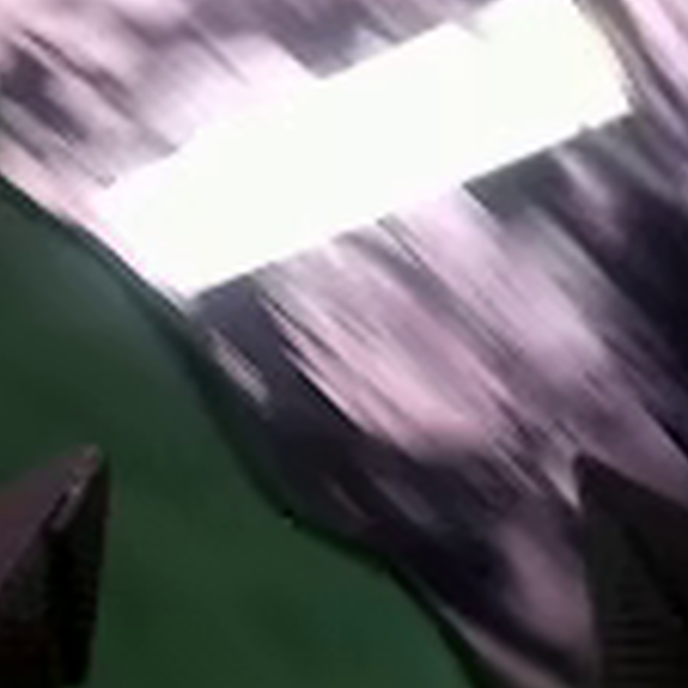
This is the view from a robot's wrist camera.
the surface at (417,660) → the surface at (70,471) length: 8.0 inches
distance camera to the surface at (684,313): 10.8 inches
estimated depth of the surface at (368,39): 10.6 inches
